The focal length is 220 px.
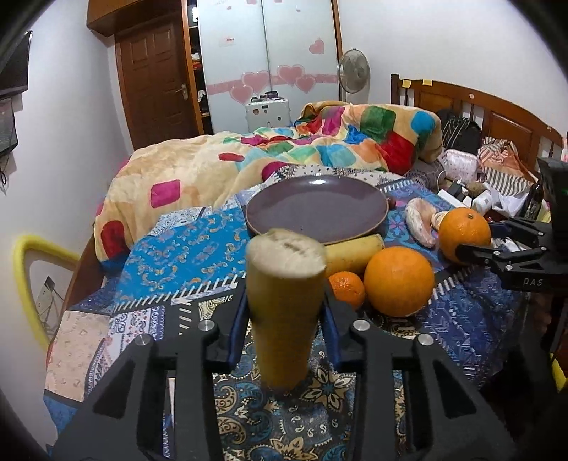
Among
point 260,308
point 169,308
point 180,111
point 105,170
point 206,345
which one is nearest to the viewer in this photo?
point 206,345

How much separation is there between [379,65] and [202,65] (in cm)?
158.9

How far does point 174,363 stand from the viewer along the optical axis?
6.1 cm

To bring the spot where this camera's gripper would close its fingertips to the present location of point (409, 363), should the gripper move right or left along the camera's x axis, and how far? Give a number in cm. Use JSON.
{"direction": "right", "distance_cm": 4.7}

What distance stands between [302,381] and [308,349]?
1.92 inches

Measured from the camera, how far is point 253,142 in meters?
0.926

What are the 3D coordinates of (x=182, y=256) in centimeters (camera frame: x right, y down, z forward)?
(-13.5, 3.7, 26.4)

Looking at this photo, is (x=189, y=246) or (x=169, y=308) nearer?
(x=169, y=308)

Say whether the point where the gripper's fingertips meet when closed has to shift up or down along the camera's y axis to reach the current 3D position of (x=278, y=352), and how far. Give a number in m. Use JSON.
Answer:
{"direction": "down", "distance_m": 0.030}

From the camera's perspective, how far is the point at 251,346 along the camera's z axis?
0.158 m

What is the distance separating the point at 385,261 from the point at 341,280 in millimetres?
38

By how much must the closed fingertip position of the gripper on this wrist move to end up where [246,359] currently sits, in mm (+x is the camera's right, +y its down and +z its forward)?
(-30, 68, 17)

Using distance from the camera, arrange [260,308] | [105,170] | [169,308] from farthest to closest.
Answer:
1. [105,170]
2. [169,308]
3. [260,308]

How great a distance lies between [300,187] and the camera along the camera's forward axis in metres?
0.361

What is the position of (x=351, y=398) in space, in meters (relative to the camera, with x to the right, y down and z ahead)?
(0.046, 0.116, 0.111)

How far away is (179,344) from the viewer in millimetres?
63

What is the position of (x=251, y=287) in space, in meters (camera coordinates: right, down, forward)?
(-0.014, 0.025, 0.091)

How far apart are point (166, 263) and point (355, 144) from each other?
65.9cm

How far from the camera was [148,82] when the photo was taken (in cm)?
172.7

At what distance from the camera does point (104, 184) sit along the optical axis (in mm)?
1466

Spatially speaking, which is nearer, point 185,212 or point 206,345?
point 206,345

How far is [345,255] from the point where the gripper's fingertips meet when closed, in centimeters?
8.3

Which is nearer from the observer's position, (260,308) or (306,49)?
(260,308)

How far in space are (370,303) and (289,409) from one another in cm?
11.3

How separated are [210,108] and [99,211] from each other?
1634 mm

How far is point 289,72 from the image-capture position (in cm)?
174.4

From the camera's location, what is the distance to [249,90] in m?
1.756
